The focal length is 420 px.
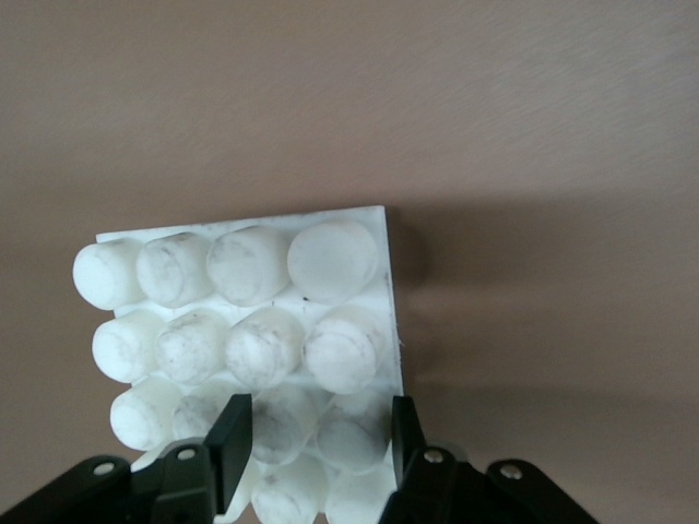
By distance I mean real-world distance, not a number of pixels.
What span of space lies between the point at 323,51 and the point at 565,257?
10.8 cm

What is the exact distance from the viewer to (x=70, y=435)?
23.1 centimetres

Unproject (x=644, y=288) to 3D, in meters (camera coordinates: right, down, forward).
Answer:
(0.093, 0.008, 0.133)

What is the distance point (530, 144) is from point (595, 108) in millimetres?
21

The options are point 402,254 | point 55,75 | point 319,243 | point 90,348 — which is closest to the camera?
point 319,243

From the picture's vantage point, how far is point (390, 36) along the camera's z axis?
0.458 ft

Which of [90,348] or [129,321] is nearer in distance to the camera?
[129,321]

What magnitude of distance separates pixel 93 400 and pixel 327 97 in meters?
0.20

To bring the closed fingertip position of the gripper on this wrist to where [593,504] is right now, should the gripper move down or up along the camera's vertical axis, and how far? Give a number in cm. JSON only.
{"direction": "down", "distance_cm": 2.8}

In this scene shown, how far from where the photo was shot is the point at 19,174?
20.2cm

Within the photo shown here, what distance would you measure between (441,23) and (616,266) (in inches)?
3.77

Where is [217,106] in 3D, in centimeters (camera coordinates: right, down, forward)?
(-5.2, -6.1, 16.3)

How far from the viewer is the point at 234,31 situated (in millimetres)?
155

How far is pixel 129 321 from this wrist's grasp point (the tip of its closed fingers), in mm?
85

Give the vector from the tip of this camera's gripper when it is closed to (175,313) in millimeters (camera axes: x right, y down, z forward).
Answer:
(-60, -40, 5)

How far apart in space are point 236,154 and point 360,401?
0.343ft

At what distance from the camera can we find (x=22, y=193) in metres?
0.20

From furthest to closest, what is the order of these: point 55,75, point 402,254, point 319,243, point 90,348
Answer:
point 90,348 > point 55,75 > point 402,254 > point 319,243

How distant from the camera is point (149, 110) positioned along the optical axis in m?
0.17

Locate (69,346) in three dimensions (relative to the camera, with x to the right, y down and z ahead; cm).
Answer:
(-14.7, 4.3, 21.7)

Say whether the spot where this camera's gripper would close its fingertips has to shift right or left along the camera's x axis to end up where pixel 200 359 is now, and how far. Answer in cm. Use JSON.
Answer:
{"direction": "left", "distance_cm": 4.5}

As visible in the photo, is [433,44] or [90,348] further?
[90,348]

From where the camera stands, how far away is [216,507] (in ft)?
0.39

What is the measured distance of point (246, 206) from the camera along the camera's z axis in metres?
0.17

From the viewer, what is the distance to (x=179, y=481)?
4.09 inches

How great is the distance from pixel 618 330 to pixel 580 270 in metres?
0.02

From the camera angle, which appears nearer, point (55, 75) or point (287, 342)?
point (287, 342)
